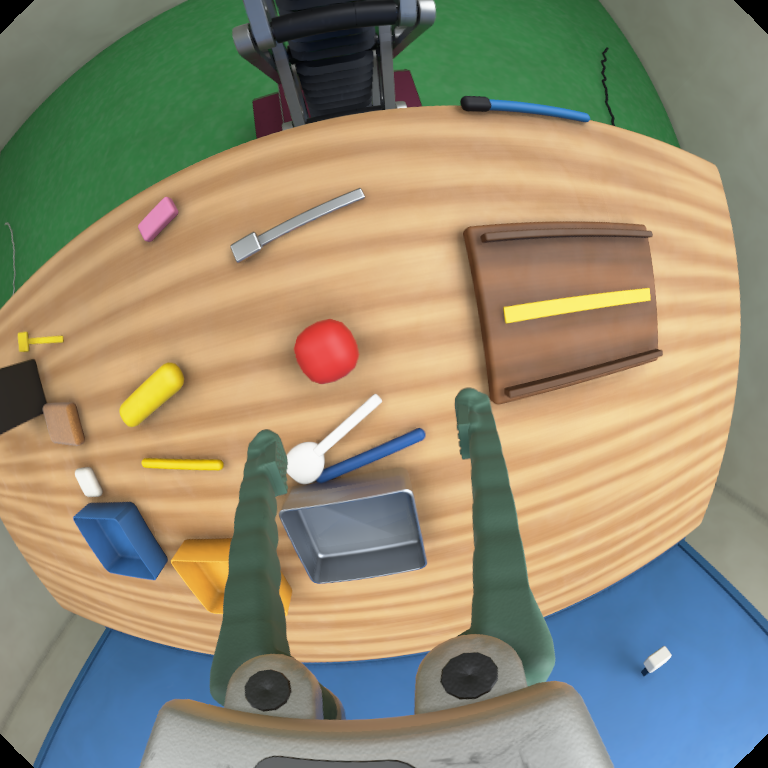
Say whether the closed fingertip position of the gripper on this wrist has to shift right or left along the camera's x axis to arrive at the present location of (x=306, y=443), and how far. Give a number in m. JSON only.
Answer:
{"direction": "left", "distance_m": 0.073}

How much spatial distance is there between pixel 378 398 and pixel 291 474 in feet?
0.413

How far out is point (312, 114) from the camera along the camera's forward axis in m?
0.512

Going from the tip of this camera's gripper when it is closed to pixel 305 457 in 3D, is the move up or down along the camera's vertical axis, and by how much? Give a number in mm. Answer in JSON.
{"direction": "down", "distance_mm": 52}

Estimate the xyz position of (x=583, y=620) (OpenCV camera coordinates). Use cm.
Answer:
(69.3, 82.2, 70.8)

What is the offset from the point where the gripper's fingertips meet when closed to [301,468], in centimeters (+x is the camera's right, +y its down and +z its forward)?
(-7.8, 6.4, 14.3)

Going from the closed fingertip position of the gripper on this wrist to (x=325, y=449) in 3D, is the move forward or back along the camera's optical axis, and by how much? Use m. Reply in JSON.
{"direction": "forward", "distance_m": 0.143}

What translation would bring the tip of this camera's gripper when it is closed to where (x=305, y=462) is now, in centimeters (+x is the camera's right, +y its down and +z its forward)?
(-7.4, 5.7, 14.3)

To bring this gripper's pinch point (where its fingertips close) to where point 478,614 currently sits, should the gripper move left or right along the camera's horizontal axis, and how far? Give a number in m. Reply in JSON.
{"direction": "right", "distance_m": 0.027}

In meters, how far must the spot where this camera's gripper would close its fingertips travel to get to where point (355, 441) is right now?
0.160

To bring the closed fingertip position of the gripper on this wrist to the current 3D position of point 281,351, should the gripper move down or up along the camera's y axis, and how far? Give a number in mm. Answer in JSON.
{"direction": "up", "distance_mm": 57}

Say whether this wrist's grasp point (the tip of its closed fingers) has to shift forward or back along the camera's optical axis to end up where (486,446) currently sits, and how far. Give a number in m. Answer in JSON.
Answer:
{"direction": "back", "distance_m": 0.060}

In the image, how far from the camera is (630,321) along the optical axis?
0.288 metres

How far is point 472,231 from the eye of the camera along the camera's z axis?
26.0 cm

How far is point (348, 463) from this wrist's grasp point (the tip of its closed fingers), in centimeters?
16.2

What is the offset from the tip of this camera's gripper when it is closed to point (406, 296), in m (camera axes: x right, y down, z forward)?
(0.030, -0.109, 0.120)

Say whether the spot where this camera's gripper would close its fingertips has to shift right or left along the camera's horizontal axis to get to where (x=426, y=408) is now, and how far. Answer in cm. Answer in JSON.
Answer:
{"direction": "right", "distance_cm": 5.3}

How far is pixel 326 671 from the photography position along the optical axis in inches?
29.59
